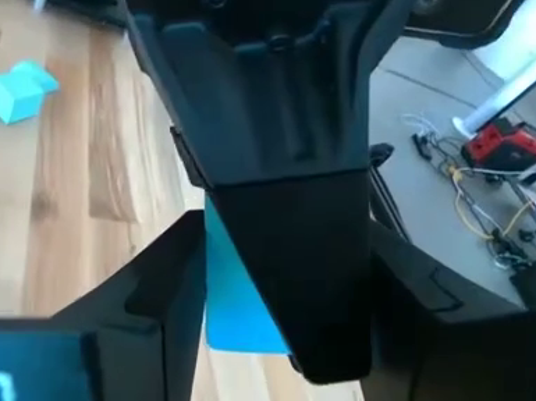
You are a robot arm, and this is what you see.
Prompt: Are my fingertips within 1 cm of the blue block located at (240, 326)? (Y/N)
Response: N

